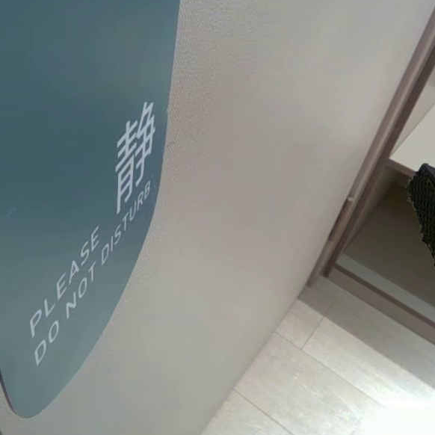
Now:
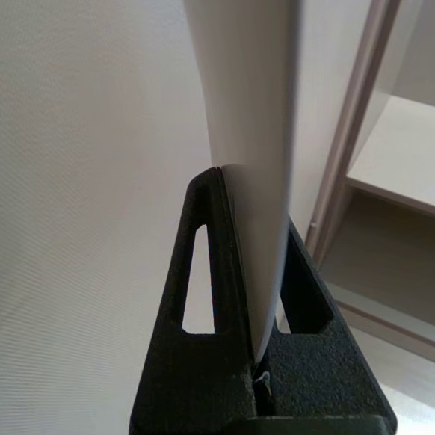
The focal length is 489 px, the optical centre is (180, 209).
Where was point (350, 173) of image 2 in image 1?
[392, 156]
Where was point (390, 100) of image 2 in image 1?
out of view
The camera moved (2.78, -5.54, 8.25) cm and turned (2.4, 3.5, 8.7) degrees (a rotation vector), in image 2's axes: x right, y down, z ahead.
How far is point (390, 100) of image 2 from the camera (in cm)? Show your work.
Match in image 1: out of view, so can't triangulate
Depth by eye ~ 119.6 cm
